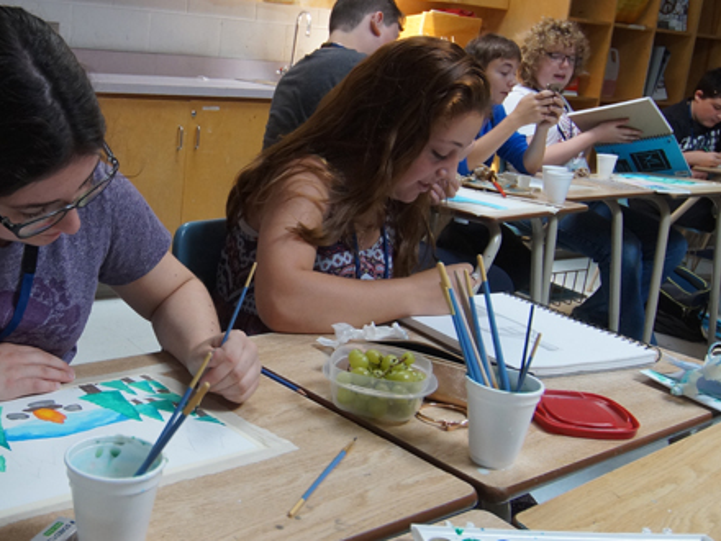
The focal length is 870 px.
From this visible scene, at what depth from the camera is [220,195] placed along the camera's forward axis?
13.0ft

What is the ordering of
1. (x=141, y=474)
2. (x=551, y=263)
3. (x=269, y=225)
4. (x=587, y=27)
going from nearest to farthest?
1. (x=141, y=474)
2. (x=269, y=225)
3. (x=551, y=263)
4. (x=587, y=27)

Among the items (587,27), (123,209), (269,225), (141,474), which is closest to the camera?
(141,474)

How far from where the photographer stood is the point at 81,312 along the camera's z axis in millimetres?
1165

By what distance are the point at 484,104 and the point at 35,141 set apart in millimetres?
912

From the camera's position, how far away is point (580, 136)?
3.60 meters

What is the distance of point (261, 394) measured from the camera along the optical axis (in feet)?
3.48

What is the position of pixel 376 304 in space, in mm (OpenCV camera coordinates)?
(21, 53, 1400)

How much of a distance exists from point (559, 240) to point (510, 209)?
1.07m

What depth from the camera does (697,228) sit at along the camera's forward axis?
4249 millimetres

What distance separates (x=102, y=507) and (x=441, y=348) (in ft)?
2.58

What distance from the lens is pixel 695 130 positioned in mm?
4799

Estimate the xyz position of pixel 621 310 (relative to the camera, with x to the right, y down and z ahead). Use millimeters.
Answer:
(993, 157, 3649)

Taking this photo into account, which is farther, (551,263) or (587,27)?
(587,27)

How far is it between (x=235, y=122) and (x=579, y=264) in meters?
2.21

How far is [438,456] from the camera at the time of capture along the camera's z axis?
3.13 ft

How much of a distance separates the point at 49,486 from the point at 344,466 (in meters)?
0.30

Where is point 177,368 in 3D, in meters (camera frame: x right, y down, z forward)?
(-0.24, 0.13, 1.13)

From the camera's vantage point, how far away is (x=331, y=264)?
5.11 ft

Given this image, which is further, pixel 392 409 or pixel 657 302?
pixel 657 302

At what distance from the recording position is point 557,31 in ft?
13.2

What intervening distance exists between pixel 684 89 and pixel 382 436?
5.38m

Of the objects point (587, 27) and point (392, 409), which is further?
point (587, 27)
